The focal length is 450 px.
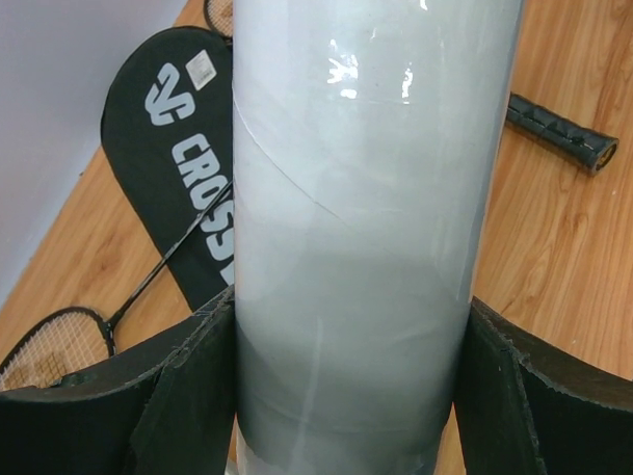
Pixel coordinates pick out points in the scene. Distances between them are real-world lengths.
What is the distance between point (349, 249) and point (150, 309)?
17.90 inches

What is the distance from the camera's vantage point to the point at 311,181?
0.284ft

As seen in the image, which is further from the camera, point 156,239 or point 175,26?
point 175,26

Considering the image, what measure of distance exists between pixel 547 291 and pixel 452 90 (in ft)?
0.934

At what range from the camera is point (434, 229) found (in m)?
0.088

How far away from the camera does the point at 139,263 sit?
1.760 ft

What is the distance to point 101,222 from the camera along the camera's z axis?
607mm

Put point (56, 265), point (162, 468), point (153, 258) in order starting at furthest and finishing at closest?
point (56, 265) > point (153, 258) > point (162, 468)

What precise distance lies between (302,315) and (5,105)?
67.8cm

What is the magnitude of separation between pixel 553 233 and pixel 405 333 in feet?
0.940

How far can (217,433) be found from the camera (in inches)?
4.31

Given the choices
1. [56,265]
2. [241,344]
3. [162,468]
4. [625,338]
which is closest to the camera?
[162,468]

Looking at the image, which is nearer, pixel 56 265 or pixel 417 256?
pixel 417 256

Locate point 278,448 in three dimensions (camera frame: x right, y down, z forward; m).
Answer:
(-0.009, 0.052, 0.111)

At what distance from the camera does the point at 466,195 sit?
89 mm

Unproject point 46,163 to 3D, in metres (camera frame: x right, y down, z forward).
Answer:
(-0.379, -0.104, 0.661)

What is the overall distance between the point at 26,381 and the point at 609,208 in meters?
0.621

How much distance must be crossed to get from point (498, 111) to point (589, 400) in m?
0.055

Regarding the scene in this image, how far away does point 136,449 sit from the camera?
0.225ft

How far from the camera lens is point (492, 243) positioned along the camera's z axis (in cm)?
35.0

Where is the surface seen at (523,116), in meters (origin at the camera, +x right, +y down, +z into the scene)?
(0.170, -0.099, 0.357)

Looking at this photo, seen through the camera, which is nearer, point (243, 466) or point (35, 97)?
point (243, 466)

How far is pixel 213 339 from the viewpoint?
10.5 centimetres
